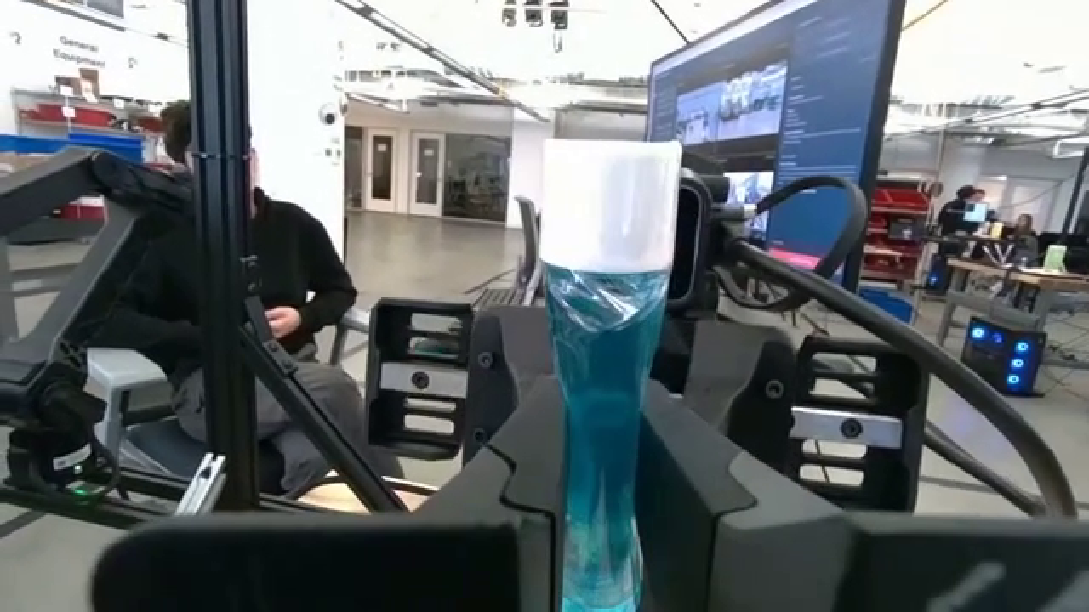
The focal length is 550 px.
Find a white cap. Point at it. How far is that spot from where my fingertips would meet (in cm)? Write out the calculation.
Where the fingertips would meet: pixel (598, 401), depth ≈ 10.9 cm
White cap: pixel (610, 179), depth ≈ 8.4 cm
Ahead = object depth - fingertip depth = 8.4 - 10.9 = -2.5 cm
Right of the fingertips ≈ -0.1 cm
Down from the fingertips ≈ -3.8 cm
Total distance = sqrt(ahead^2 + right^2 + down^2) = sqrt((-2.5)^2 + (-0.1)^2 + (-3.8)^2) = 4.5 cm
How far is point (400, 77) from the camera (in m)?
4.947
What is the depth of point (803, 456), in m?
0.182
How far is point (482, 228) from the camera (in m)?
5.352
